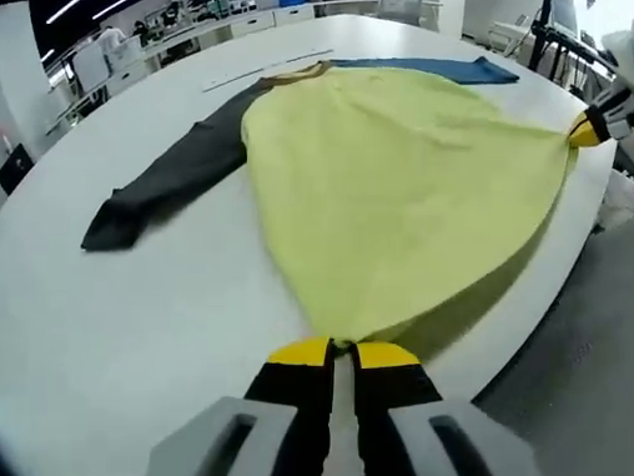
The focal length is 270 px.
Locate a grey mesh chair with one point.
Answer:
(628, 346)

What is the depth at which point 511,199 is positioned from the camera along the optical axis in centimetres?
17.6

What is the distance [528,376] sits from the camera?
4.24 inches

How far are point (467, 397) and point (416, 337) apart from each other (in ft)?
0.16

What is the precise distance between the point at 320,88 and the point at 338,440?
383mm

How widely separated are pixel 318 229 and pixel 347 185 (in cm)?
4.7

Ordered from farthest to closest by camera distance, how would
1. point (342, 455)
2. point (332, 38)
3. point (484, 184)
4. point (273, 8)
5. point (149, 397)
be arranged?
point (273, 8), point (332, 38), point (484, 184), point (149, 397), point (342, 455)

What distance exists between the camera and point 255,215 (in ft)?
0.69

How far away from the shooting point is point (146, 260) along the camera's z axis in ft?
0.66

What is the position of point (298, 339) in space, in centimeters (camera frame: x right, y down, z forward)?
(-1.1, 6.0, 14.9)

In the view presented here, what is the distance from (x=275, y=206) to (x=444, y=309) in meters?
0.14

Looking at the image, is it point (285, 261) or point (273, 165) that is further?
point (273, 165)

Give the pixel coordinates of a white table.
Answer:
(115, 309)

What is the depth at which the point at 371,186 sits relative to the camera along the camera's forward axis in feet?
0.66

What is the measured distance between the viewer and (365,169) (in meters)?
0.21

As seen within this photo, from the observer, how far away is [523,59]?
1298 mm

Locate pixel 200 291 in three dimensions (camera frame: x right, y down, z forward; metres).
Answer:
(-0.085, 0.039, 0.177)

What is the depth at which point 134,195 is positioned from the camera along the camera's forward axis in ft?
0.74

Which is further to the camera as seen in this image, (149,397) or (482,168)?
(482,168)
